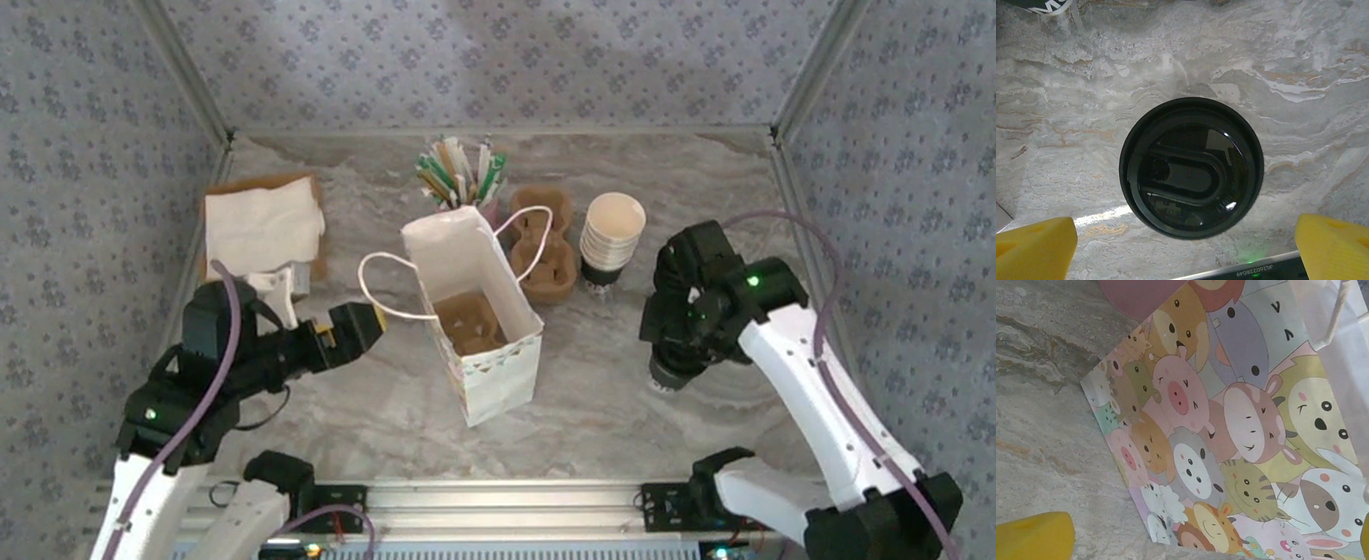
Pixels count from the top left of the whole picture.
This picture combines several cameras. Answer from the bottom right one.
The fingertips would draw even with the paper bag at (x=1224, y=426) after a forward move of 11.0 centimeters.
